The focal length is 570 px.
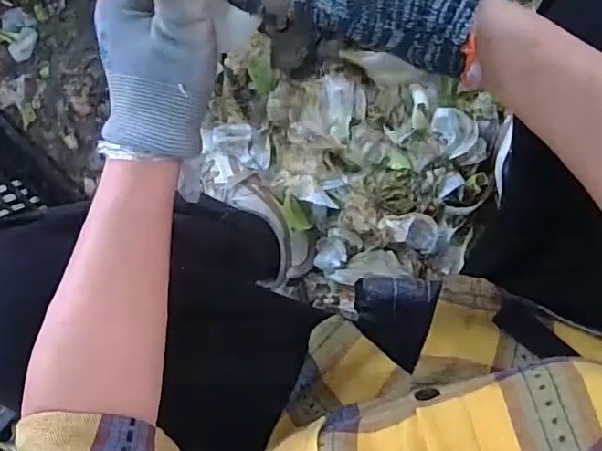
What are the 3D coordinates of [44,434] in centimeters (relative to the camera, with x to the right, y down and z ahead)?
(-13.1, 11.0, 25.5)

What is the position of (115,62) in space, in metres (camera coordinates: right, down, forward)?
(-0.090, -0.079, 0.256)

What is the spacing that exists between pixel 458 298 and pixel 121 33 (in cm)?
29.0

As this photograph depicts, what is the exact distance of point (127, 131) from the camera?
26.5 centimetres

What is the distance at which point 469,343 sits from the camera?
1.129 feet

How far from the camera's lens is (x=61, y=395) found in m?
0.271

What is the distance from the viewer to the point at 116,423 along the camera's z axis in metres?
0.271

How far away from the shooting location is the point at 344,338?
1.333ft

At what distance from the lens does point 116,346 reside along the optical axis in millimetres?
278

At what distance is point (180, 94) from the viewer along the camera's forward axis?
256 millimetres

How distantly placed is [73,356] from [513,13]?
0.275m

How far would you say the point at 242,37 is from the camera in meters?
0.287

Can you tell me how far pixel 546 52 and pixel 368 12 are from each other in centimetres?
8.1

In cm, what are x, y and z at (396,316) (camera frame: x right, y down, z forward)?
(9.1, 8.6, 52.6)

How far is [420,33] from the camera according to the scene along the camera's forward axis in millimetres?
236
